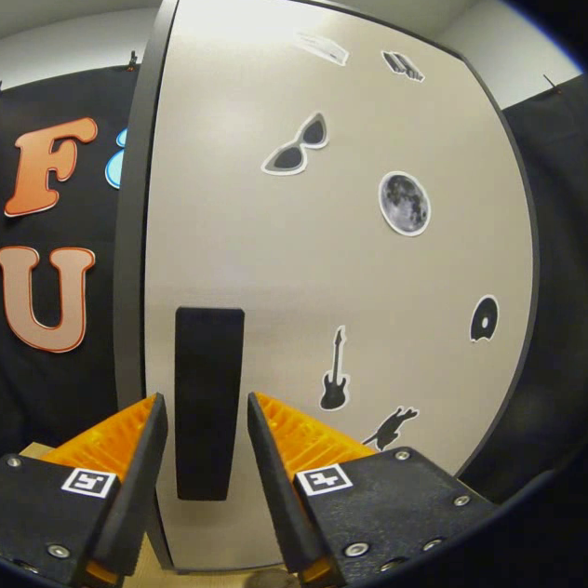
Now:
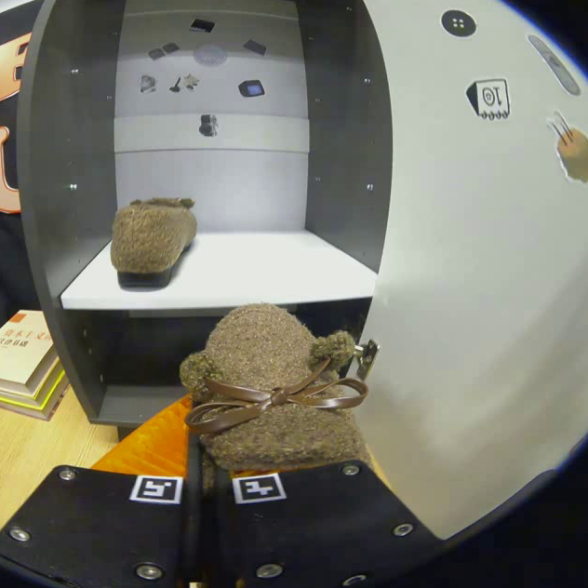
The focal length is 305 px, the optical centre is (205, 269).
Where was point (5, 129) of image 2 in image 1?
[34, 252]
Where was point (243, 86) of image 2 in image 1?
hidden
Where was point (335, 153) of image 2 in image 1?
hidden
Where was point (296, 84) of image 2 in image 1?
hidden
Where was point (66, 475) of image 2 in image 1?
on the gripper
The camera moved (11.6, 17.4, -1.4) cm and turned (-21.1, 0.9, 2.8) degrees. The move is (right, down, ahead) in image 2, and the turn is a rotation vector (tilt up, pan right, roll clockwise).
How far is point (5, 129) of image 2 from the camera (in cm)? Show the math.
Match in image 1: (34, 252)
Lens distortion: too large to triangulate
Estimated depth ≈ 62.8 cm
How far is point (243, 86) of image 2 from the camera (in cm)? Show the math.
Match in image 1: hidden, so can't triangulate
Estimated depth ≈ 45.5 cm
